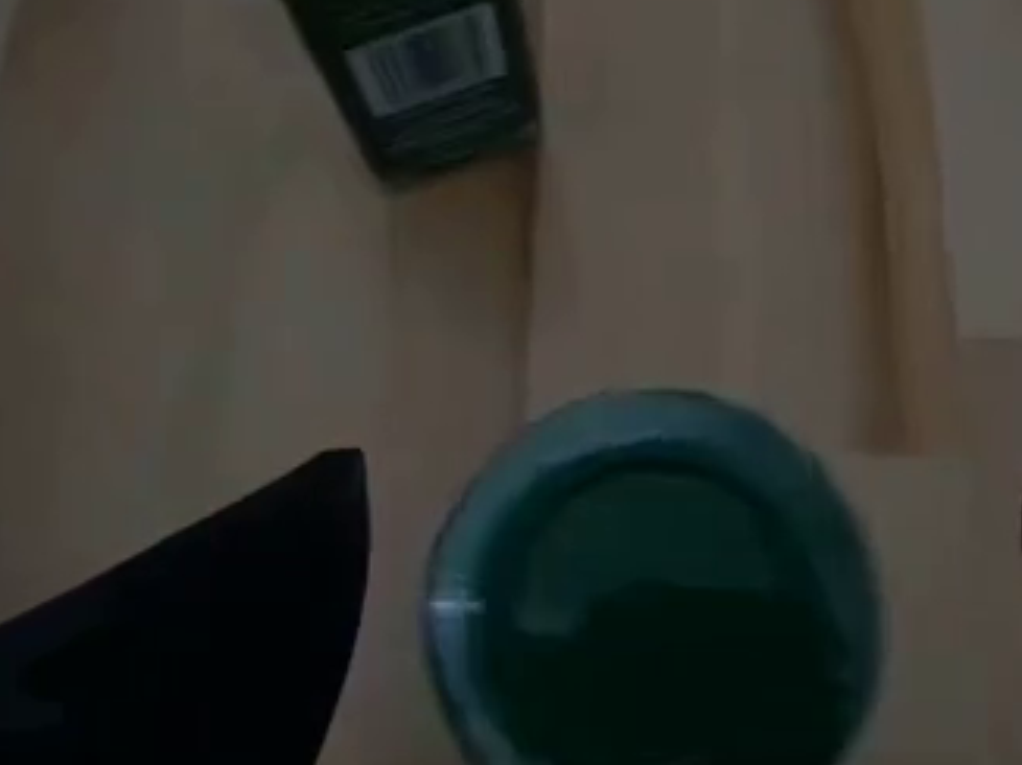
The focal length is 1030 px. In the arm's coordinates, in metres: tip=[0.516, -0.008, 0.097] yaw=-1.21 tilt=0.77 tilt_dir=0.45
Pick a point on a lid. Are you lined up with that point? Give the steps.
Lid: at (650, 616)
Where the gripper would land if it went straight down: (715, 492)
Gap right in the picture ~ -0.007 m
Gap up in the picture ~ -0.013 m
Picture right, in the arm's axes = (cos(yaw), sin(yaw)) = (cos(-1.21), sin(-1.21)) = (0.353, -0.936)
Picture up, in the arm's axes = (-sin(yaw), cos(yaw)) = (0.936, 0.353)
Move = gap right * picture right + gap up * picture up = -0.007 * (0.353, -0.936) + (-0.013) * (0.936, 0.353) = (-0.015, 0.002) m
Target = tip + move = (0.516, -0.008) + (-0.015, 0.002) = (0.501, -0.006) m
Length of the move = sqrt((-0.015)**2 + 0.002**2) = 0.015 m
Lined up (within 0.02 m)? 0.015 < 0.02, so yes
